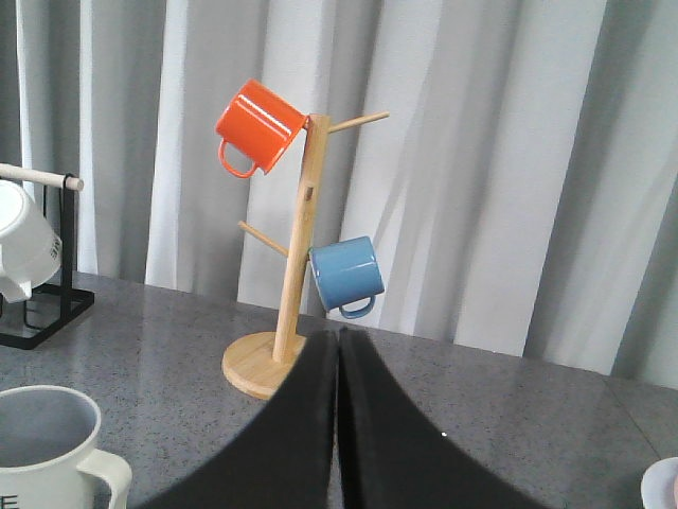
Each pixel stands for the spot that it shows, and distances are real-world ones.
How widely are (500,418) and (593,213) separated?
0.284m

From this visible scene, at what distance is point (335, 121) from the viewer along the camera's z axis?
2.232 feet

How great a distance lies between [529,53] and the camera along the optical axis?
612 millimetres

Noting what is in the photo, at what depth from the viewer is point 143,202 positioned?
754 millimetres

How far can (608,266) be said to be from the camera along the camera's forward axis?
2.205 feet

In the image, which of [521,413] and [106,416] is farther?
[521,413]

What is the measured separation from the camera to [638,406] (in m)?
0.655

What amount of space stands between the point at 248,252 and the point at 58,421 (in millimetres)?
404

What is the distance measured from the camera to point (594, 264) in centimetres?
67.7

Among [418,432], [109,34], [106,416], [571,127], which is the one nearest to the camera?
[418,432]

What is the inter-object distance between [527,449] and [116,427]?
0.401 m

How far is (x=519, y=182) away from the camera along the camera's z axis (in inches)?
25.71

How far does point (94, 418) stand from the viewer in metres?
0.340

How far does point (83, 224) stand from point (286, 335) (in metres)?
0.362

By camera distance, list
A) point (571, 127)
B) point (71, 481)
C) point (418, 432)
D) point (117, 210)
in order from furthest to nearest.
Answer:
point (117, 210) → point (571, 127) → point (71, 481) → point (418, 432)

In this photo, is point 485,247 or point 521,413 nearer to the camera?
point 521,413

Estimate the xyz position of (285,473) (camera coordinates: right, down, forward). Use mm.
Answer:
(-6, 28, 63)

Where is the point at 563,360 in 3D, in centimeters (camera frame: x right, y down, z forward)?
(31.5, 16.3, 72.8)

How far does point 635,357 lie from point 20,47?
91.5cm

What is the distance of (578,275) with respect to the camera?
69.1 cm

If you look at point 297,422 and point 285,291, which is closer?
point 297,422

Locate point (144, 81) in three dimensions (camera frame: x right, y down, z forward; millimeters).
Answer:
(-255, -215, 703)

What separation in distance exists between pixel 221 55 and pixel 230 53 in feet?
0.044
